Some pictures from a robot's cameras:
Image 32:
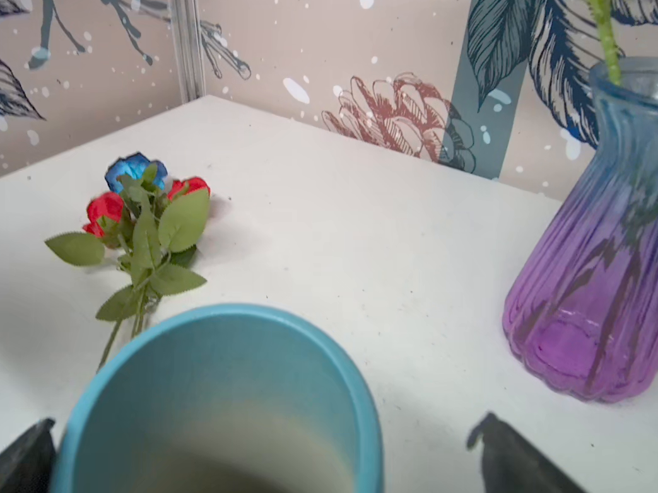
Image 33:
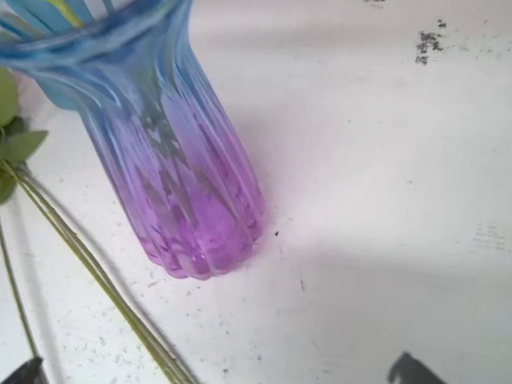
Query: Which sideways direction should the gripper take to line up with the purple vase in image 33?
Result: left
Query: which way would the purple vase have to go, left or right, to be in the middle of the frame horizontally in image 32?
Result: left
